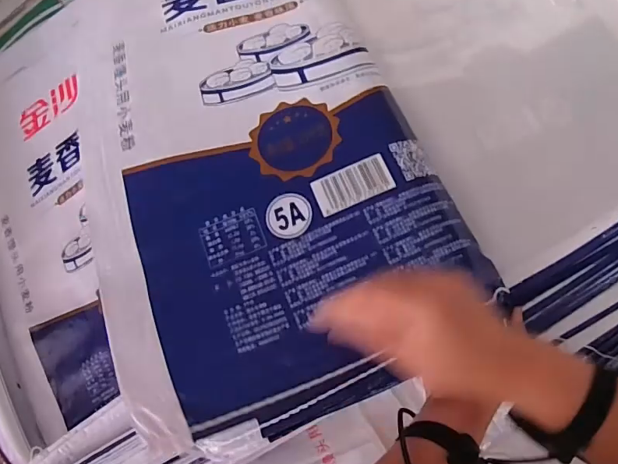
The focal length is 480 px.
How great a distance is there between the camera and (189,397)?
39.9 cm

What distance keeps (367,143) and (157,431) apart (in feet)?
1.14

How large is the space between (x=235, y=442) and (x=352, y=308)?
9.03 inches

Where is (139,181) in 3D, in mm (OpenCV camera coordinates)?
(-192, -51, 507)

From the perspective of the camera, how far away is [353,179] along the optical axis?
18.91 inches

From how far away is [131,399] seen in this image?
1.302ft

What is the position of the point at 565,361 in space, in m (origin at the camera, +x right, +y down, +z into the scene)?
(0.170, 0.092, 0.286)

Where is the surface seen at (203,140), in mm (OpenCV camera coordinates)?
(-120, -96, 516)

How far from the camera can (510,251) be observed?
0.47 meters

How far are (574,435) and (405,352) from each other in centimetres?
15.6

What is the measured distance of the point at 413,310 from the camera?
30.6 centimetres

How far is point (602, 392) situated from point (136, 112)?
54.5 centimetres

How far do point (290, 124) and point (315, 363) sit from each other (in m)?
0.25

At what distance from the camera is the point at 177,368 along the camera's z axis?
41.4 centimetres

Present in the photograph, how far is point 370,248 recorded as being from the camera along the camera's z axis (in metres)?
0.45

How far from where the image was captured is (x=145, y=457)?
1.674 ft

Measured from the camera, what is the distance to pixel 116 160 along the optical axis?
511 millimetres
